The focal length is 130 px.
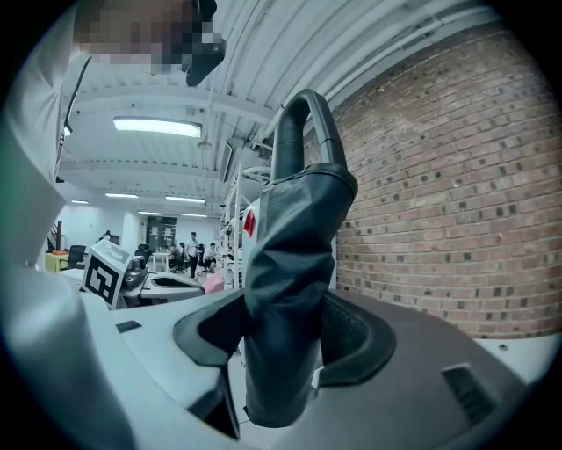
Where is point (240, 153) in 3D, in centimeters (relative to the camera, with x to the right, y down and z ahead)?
(-66.5, -109.9, 188.4)

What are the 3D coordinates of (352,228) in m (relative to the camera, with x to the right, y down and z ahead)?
(0.502, 0.033, 0.888)

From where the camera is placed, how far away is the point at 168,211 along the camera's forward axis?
3825 millimetres

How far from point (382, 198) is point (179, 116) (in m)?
2.507

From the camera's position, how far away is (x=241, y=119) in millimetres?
1543

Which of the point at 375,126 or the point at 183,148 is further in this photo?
the point at 183,148

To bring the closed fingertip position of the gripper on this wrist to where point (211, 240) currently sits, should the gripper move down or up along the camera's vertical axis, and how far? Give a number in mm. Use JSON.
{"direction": "down", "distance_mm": 572}

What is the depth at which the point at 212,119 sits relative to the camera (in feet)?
4.737

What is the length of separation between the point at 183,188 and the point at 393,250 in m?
4.798

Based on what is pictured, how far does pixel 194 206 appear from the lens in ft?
13.177

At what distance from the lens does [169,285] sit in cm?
18.3

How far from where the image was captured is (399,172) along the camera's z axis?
60.6 cm

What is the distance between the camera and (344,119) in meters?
0.933

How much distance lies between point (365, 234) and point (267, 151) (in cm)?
171.4

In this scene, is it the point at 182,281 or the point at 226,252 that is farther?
the point at 226,252

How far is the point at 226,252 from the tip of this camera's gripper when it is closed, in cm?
183.8

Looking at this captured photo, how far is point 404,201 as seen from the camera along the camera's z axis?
586mm

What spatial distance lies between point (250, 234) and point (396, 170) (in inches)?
38.97

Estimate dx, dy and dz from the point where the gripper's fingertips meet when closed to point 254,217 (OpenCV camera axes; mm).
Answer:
(-167, -90, 691)

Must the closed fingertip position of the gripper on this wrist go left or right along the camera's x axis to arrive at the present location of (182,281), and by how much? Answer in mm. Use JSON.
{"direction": "left", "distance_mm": 169}

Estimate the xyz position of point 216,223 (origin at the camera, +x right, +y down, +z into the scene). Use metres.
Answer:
(-2.486, 0.007, 4.673)

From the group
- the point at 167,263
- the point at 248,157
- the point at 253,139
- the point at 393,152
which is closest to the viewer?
the point at 393,152

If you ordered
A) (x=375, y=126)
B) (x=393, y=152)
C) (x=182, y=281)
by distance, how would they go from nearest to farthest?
(x=182, y=281) < (x=393, y=152) < (x=375, y=126)

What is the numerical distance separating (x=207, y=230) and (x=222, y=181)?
2.615 m

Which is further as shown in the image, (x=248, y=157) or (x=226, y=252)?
(x=248, y=157)

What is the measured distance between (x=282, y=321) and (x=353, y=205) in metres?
0.986

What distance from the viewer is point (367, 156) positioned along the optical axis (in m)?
0.783
